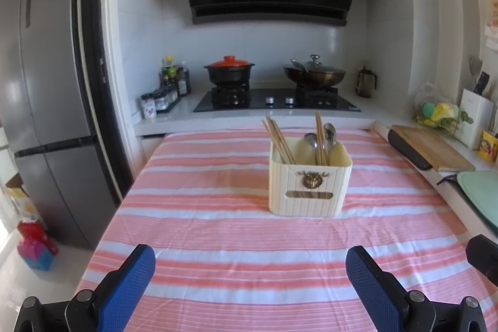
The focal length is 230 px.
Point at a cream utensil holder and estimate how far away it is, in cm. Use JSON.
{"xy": [305, 189], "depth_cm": 42.9}
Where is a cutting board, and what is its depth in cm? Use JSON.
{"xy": [434, 149], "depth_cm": 56.4}
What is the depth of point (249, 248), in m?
0.404
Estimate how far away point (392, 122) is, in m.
0.817
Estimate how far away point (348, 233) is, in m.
0.418
